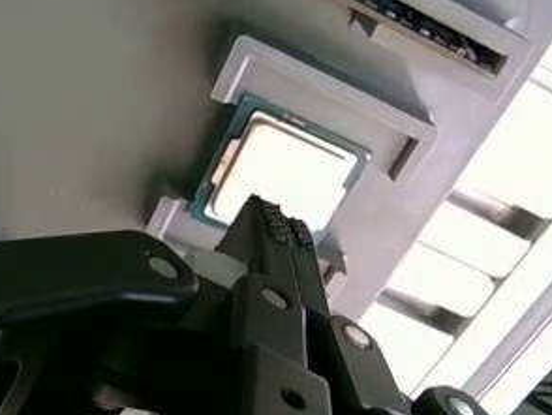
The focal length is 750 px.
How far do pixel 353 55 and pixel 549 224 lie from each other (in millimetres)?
84

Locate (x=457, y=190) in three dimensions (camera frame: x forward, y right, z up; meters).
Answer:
(0.228, 0.053, 0.004)

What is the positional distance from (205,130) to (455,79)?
0.220 feet

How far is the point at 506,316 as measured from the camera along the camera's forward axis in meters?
0.25

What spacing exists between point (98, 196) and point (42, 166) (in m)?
0.02

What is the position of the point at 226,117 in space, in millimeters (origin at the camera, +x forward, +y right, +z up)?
(206, -14, 24)

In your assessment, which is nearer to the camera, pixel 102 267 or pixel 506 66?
pixel 102 267

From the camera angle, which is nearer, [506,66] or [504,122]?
[506,66]

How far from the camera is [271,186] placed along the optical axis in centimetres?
20.0

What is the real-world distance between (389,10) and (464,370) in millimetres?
136

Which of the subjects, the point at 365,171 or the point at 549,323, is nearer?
the point at 365,171

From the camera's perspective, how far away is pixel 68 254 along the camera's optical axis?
0.344 feet

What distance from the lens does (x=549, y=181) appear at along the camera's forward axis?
22.7 cm

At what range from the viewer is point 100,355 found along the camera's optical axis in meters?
0.11

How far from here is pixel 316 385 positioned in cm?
9.8

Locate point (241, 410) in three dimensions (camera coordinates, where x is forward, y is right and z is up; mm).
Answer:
(85, -4, -24)

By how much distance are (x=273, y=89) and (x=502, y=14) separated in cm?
6.0

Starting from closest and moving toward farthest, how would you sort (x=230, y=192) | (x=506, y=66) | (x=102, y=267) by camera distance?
(x=102, y=267) → (x=506, y=66) → (x=230, y=192)

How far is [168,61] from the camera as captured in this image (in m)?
0.20

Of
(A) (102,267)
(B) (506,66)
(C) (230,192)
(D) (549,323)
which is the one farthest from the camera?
(D) (549,323)

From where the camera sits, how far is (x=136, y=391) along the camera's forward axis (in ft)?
0.36

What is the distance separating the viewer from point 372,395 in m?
0.11
